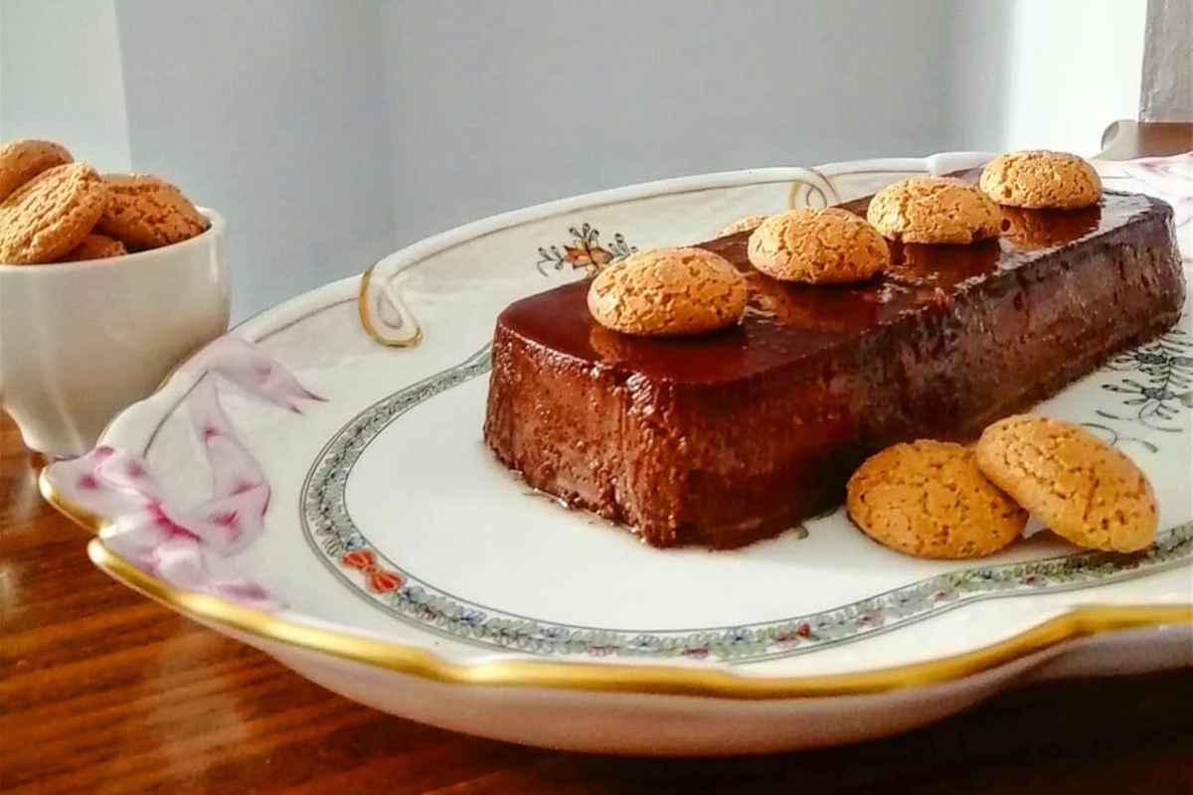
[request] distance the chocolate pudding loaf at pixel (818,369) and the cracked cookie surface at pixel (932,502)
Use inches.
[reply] 2 inches.
